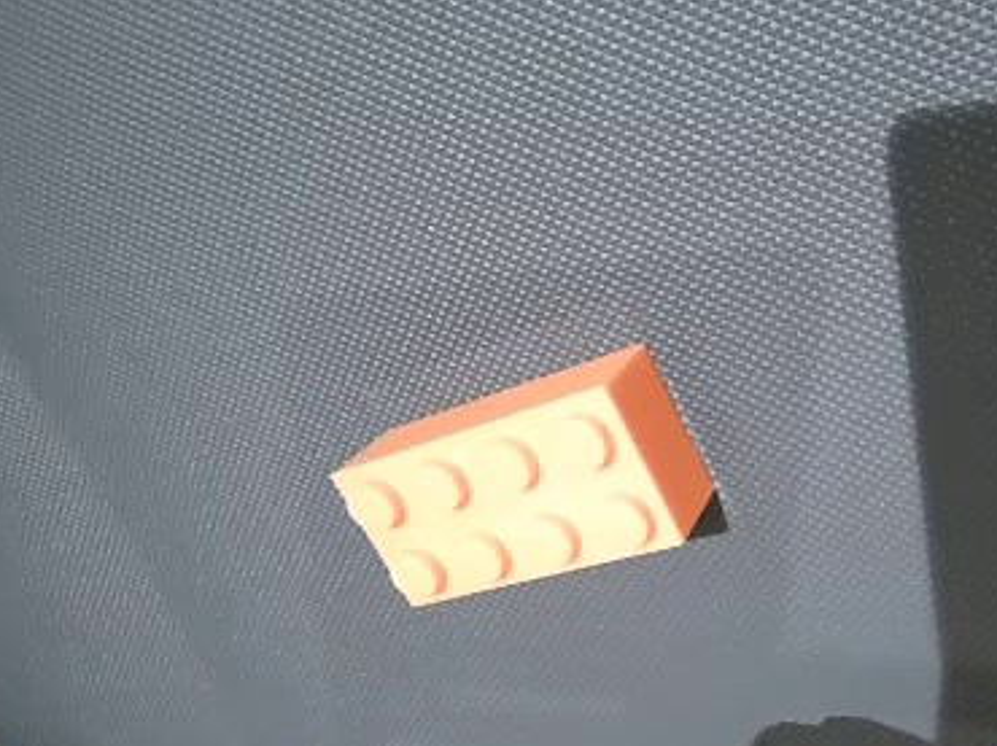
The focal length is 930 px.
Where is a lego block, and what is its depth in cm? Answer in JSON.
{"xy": [564, 472], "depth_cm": 8.4}
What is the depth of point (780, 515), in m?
0.090
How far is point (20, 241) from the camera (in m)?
0.111
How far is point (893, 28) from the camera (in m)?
0.069
